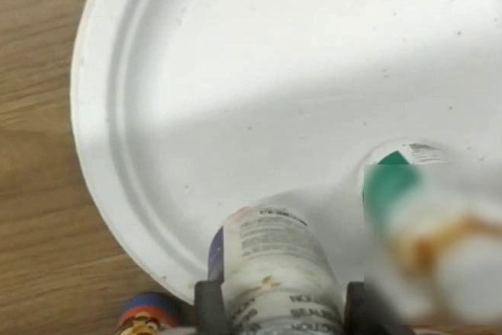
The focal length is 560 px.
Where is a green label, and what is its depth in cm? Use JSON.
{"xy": [391, 174], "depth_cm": 22.6}
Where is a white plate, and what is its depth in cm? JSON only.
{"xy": [262, 65], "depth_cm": 24.3}
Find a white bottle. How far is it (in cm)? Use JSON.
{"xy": [282, 292], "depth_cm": 16.4}
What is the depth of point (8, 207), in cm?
27.9
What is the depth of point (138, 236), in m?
0.260
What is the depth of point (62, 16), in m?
0.239
